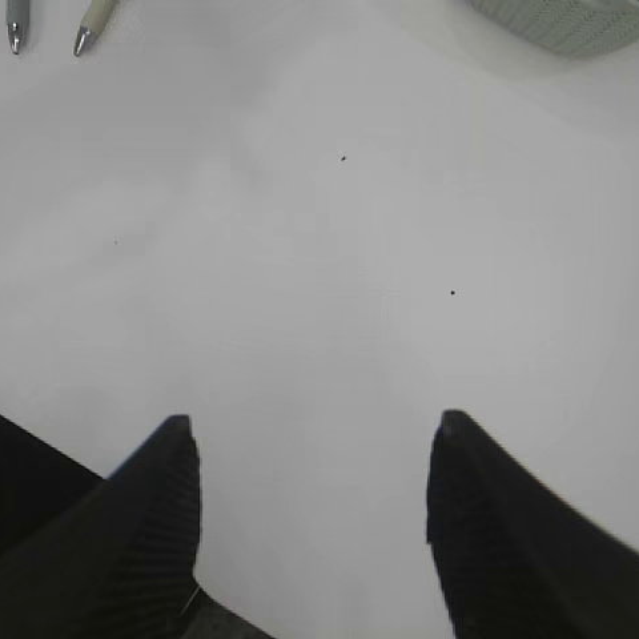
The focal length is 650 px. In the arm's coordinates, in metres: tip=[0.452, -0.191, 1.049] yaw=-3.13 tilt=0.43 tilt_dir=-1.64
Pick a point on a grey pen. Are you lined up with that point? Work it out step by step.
Grey pen: pixel (15, 39)
Going straight down, the gripper lands at: (288, 337)
Error right in the image ≈ -0.160 m
Error up in the image ≈ 0.178 m
Image right, in the arm's axes = (cos(yaw), sin(yaw)) = (cos(-3.13), sin(-3.13)) = (-1.000, -0.012)
Image up, in the arm's axes = (-sin(yaw), cos(yaw)) = (0.012, -1.000)
Move = error right × image right + error up × image up = -0.160 × (-1.000, -0.012) + 0.178 × (0.012, -1.000) = (0.162, -0.176) m
New position = tip + move = (0.452, -0.191) + (0.162, -0.176) = (0.614, -0.367) m
Distance to move = √(0.162² + (-0.176)²) = 0.239 m
Lined up (within 0.02 m)? 0.239 ≥ 0.02, so no
